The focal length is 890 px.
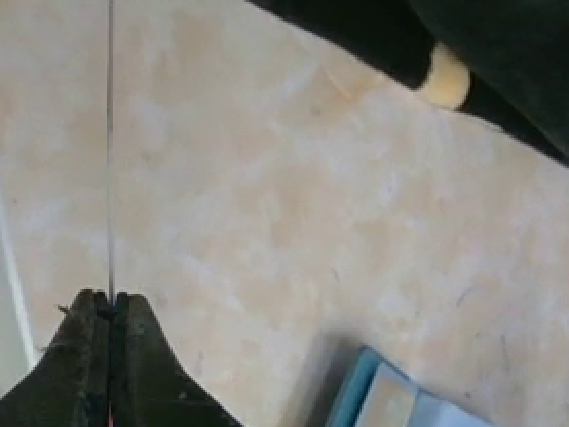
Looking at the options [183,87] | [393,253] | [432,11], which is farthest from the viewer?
[393,253]

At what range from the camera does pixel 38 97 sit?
336mm

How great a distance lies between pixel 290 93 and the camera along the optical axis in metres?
0.426

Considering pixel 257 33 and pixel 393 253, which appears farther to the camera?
pixel 393 253

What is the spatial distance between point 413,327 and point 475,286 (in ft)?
0.177

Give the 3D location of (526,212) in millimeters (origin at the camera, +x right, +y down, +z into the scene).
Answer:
(139, -1, 561)

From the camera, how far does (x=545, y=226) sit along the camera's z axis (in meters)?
0.573

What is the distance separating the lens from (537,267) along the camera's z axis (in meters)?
0.571

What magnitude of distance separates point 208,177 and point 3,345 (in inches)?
5.80

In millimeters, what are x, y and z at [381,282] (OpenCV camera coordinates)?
(47, 35, 478)

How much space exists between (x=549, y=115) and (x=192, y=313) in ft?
0.754

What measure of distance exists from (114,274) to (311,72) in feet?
0.463

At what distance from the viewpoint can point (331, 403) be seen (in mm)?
460

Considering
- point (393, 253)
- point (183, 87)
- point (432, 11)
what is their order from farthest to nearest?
point (393, 253)
point (432, 11)
point (183, 87)

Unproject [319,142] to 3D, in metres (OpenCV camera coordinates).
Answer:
(0.015, -0.035, 0.441)

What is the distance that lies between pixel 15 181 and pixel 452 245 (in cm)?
26.8

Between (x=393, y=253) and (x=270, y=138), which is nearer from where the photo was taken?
(x=270, y=138)

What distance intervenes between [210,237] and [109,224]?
0.054m

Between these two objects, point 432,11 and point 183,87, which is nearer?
point 183,87

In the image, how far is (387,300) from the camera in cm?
48.2

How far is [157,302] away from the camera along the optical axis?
1.253 ft

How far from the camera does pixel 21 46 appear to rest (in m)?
0.329

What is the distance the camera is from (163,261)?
38.2 cm
